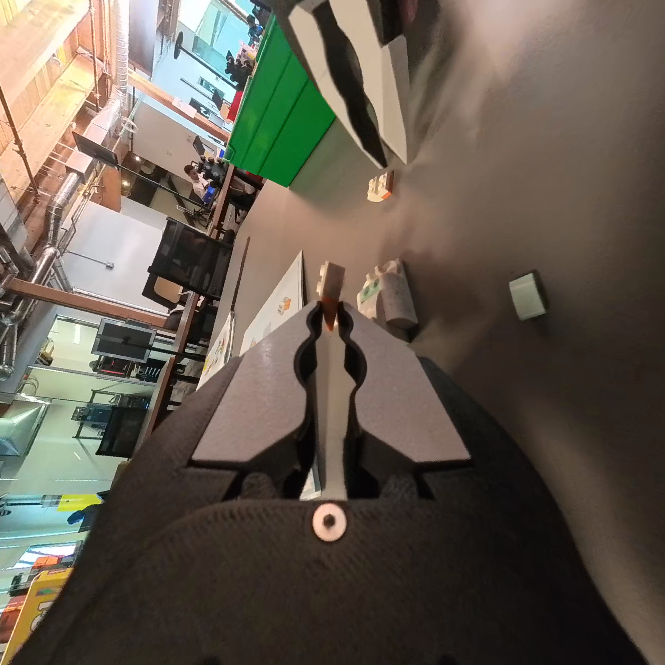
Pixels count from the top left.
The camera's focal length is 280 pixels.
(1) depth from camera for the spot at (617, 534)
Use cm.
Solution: 7.3
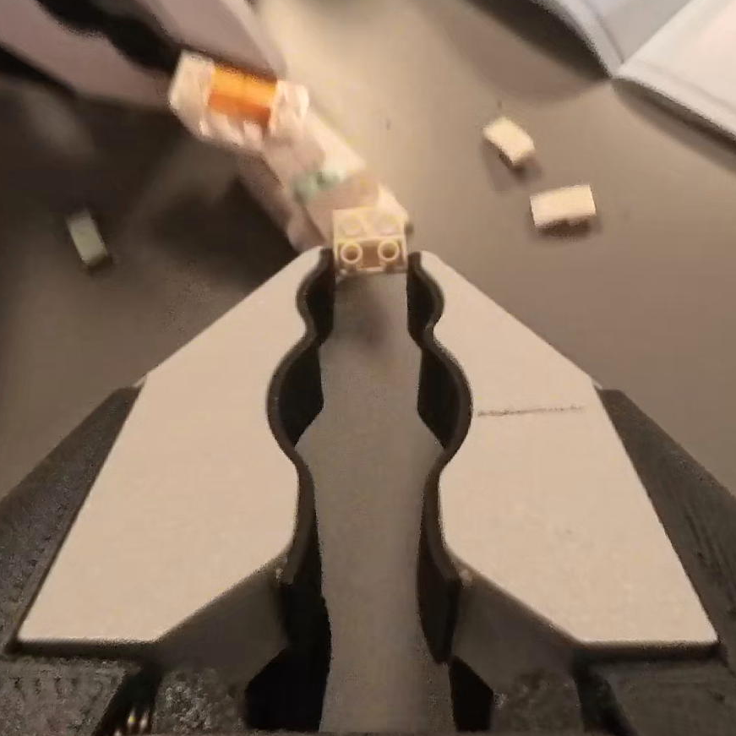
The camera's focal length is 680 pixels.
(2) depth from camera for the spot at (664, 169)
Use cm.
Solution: 19.1
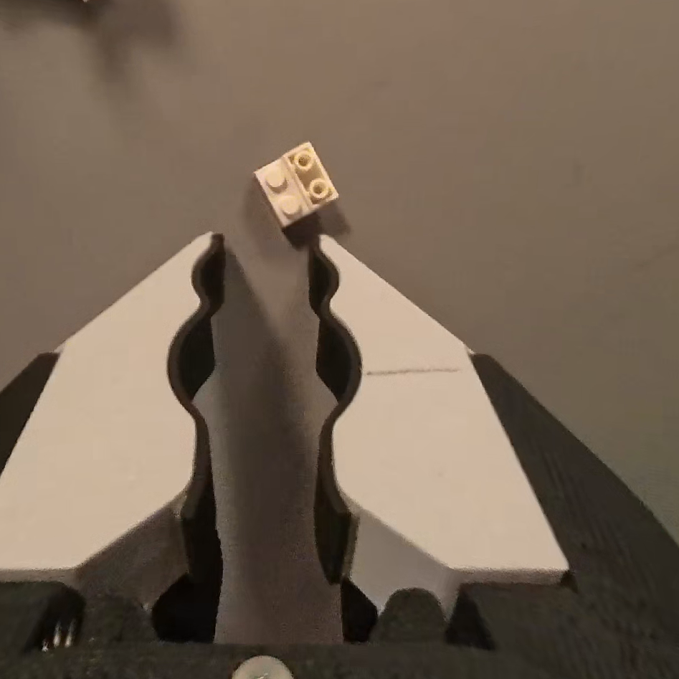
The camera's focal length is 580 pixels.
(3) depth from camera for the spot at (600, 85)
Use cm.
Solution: 16.7
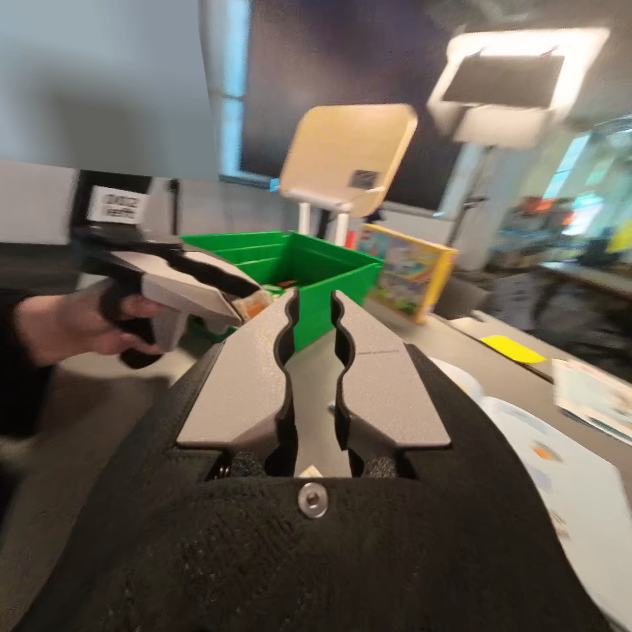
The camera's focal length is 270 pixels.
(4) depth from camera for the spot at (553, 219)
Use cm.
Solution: 485.1
